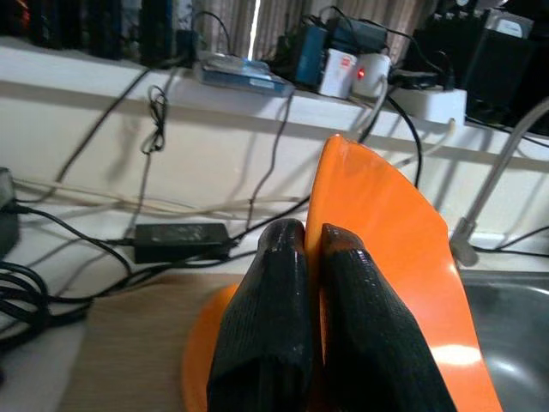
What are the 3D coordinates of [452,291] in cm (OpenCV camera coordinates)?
(8.8, 4.3, 17.4)

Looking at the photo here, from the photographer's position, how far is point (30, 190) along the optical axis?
45.5 centimetres

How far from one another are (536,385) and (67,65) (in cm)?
90.6

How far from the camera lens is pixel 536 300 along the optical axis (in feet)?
2.053

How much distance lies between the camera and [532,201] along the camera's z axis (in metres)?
0.680

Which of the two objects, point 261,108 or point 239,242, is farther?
point 239,242

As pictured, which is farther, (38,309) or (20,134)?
(20,134)

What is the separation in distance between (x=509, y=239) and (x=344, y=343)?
2.610ft

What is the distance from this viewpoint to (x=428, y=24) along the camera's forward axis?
27.75 inches

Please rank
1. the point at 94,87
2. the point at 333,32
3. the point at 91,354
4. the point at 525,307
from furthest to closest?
the point at 525,307 > the point at 333,32 > the point at 94,87 > the point at 91,354

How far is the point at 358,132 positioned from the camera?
1.638 ft

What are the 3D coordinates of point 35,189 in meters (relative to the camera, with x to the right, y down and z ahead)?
(-0.322, -0.022, 0.457)

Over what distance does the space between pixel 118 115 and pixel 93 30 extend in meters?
0.107

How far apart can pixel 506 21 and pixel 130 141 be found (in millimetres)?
635

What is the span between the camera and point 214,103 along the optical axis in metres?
0.443

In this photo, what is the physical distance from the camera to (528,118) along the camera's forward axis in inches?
19.41

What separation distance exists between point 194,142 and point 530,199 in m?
0.645

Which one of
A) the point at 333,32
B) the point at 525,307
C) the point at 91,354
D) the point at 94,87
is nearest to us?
the point at 91,354

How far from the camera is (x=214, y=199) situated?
528mm

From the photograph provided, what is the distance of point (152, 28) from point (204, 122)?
0.129m

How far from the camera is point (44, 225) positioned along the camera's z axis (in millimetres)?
472

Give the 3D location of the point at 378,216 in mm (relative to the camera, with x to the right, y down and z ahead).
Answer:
(43, 5, 150)
